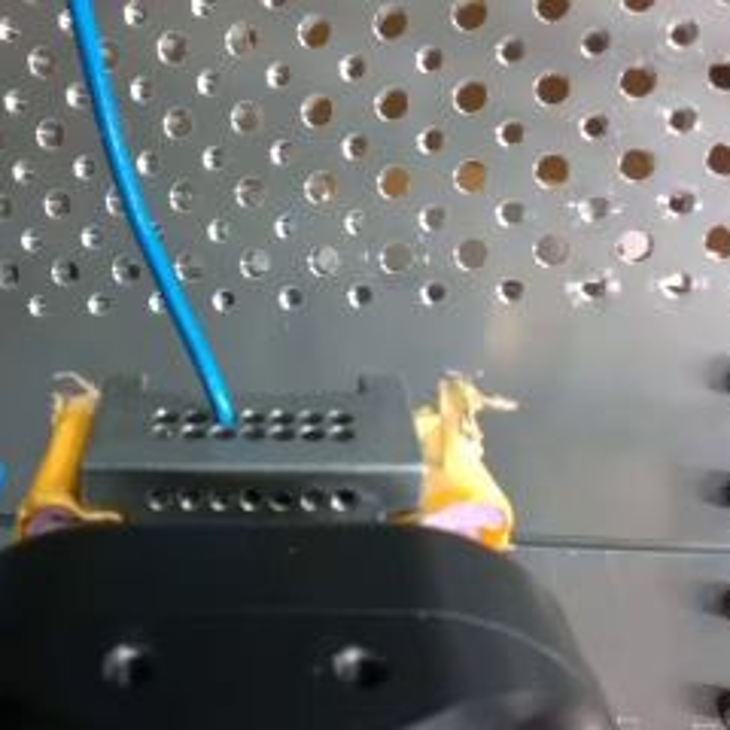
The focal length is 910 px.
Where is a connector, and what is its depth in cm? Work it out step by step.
Pixel: (241, 472)
Edges: (89, 450), (418, 450)
Span in pixels = 418 - 89 = 329 px
Physical span ~ 4.1 cm
Distance = focal length * physical span / span in pixels = 910 * 4.1 / 329 = 11.3 cm
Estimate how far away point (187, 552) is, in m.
0.084
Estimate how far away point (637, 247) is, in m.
0.234
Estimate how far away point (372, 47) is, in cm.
23.9
